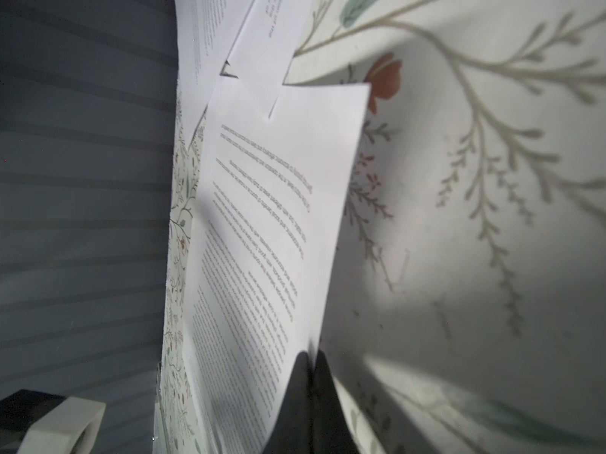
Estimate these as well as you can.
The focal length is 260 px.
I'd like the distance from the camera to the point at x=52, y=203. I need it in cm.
34.6cm.
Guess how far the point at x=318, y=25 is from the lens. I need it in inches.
4.0in.
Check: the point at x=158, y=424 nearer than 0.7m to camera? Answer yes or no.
Yes.
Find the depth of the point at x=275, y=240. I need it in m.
0.127m.
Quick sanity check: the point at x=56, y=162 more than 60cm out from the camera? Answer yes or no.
No.
